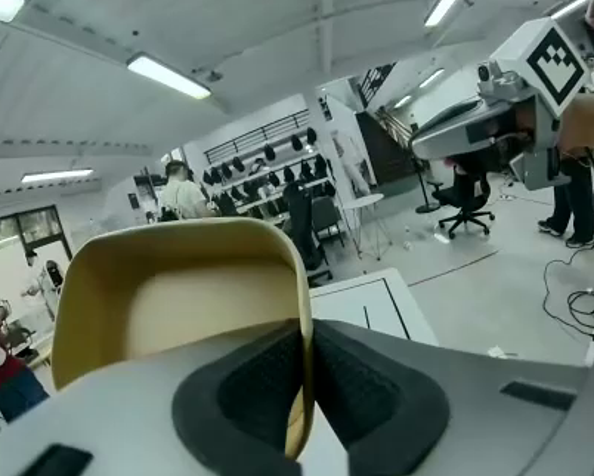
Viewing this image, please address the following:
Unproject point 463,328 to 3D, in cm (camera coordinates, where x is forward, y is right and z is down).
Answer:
(124.7, 108.2, 63.0)

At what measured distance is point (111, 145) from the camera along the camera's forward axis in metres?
3.09

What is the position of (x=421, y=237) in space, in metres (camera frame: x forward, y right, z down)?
(2.595, 1.559, 0.019)

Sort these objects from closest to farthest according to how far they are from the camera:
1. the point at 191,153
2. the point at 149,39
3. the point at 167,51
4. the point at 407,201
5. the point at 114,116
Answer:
the point at 149,39, the point at 167,51, the point at 114,116, the point at 407,201, the point at 191,153

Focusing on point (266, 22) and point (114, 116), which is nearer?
point (266, 22)

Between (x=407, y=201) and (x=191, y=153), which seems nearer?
(x=407, y=201)

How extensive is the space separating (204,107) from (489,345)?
4512 mm

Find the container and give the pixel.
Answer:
(179, 303)

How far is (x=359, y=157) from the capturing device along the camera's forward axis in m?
5.21

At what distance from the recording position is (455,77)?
12.038 ft

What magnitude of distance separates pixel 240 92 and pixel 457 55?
4.87m

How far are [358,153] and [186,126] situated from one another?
12.973ft

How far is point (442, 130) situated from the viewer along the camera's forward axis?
0.599 feet

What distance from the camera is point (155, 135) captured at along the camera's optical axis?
357.9 centimetres

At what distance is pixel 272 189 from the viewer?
3601mm

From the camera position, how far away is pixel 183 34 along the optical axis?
1525 mm

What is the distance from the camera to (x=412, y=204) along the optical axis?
3835 millimetres

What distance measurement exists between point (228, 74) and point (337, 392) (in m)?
3.56
